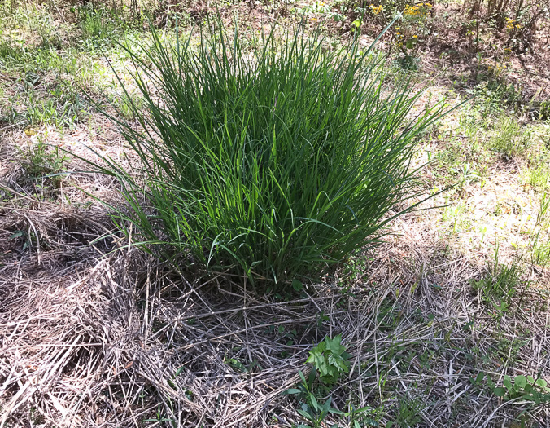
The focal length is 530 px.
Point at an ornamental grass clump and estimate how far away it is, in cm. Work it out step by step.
Location: (264, 152)
Edge pixels: (106, 160), (413, 145)
Size in the image = sqrt((413 - 106)^2 + (160 - 145)^2) = 307 px
Physical size: about 85.0 cm
Depth = focal length * physical size / size in the image = 530 * 85.0 / 307 = 146.7 cm
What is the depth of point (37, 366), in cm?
130.2
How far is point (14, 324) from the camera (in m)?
1.374
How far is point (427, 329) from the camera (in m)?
1.479
